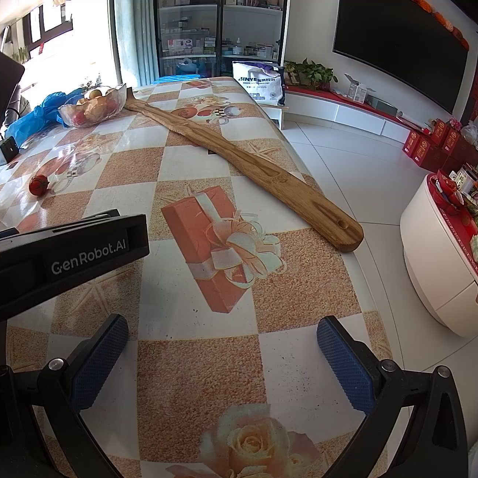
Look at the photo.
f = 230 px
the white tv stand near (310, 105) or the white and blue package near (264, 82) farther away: The white tv stand.
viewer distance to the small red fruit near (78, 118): 25.8 centimeters.
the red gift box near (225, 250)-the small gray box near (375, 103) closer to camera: The red gift box.
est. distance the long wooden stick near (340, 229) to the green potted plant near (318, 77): 197.6 centimeters.
